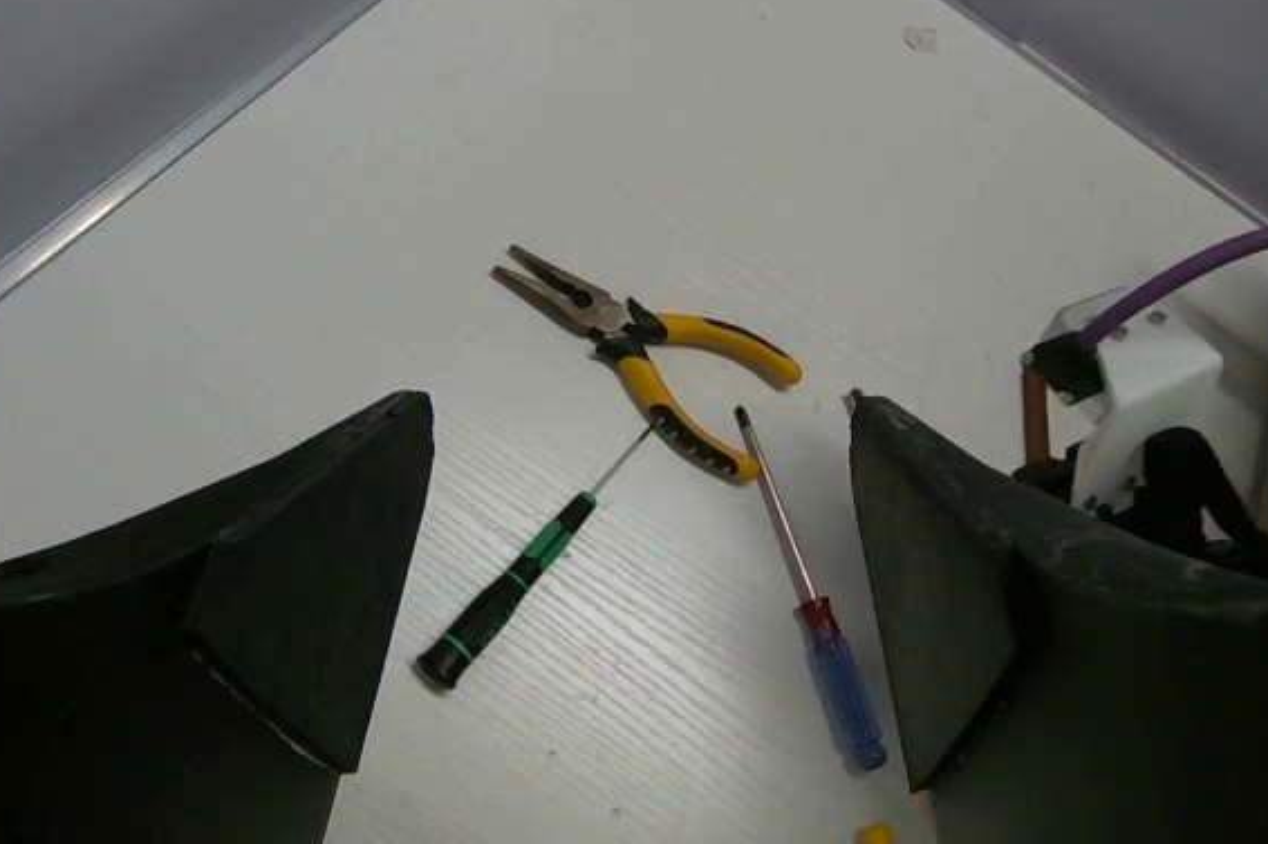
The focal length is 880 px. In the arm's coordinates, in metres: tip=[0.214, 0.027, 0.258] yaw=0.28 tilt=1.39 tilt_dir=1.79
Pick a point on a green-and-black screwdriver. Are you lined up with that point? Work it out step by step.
Green-and-black screwdriver: pixel (509, 587)
Spot straight below the gripper: (449, 627)
Offset right in the image: about 0.022 m
Offset up in the image: about 0.018 m
Image right, in the arm's axes = (cos(yaw), sin(yaw)) = (cos(0.28), sin(0.28)) = (0.961, 0.276)
Image up, in the arm's axes = (-sin(yaw), cos(yaw)) = (-0.276, 0.961)
Move = offset right * image right + offset up * image up = 0.022 * (0.961, 0.276) + 0.018 * (-0.276, 0.961) = (0.016, 0.023) m
Target = tip + move = (0.214, 0.027) + (0.016, 0.023) = (0.230, 0.050) m
Length of the move = sqrt(0.016^2 + 0.023^2) = 0.028 m
Lined up (within 0.02 m)? 0.028 >= 0.02, so no
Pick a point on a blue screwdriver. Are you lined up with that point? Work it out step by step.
Blue screwdriver: pixel (821, 630)
Spot straight below the gripper: (449, 627)
Offset right in the image: about 0.164 m
Offset up in the image: about 0.008 m
Image right, in the arm's axes = (cos(yaw), sin(yaw)) = (cos(0.28), sin(0.28)) = (0.961, 0.276)
Image up, in the arm's axes = (-sin(yaw), cos(yaw)) = (-0.276, 0.961)
Move = offset right * image right + offset up * image up = 0.164 * (0.961, 0.276) + 0.008 * (-0.276, 0.961) = (0.155, 0.053) m
Target = tip + move = (0.214, 0.027) + (0.155, 0.053) = (0.369, 0.080) m
Length of the move = sqrt(0.155^2 + 0.053^2) = 0.164 m
Lined up (within 0.02 m)? 0.164 >= 0.02, so no
